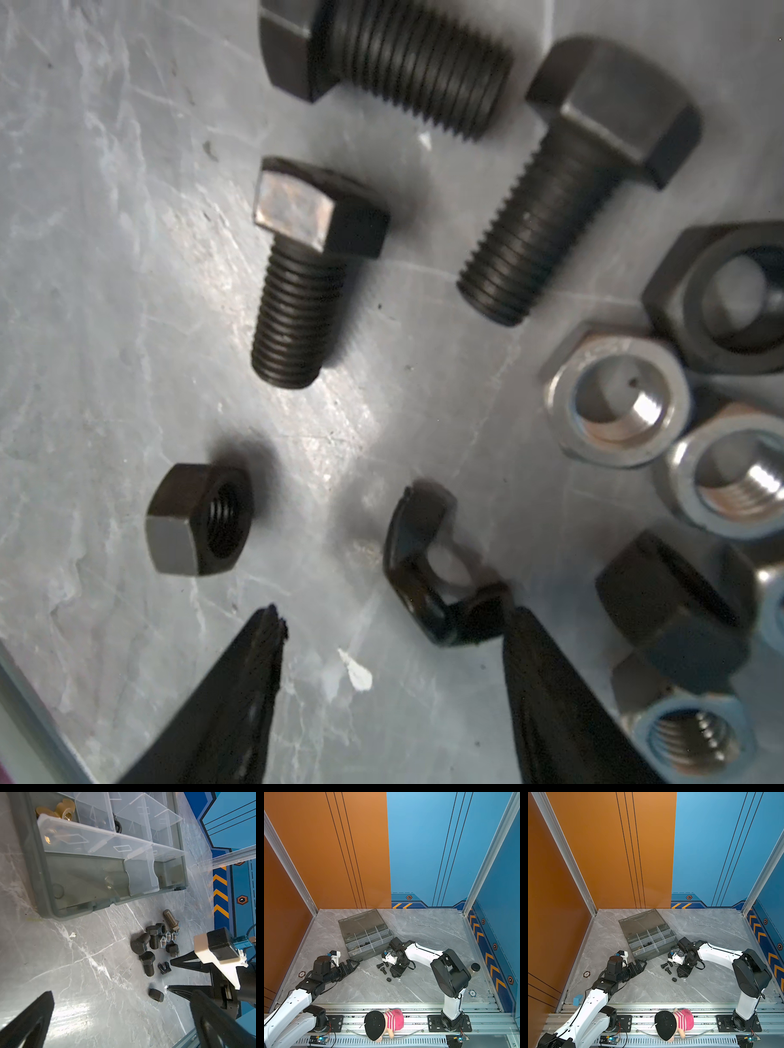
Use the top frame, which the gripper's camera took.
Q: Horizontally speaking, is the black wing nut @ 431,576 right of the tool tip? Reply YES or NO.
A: YES
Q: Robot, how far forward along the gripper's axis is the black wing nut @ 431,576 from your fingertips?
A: 1.2 cm
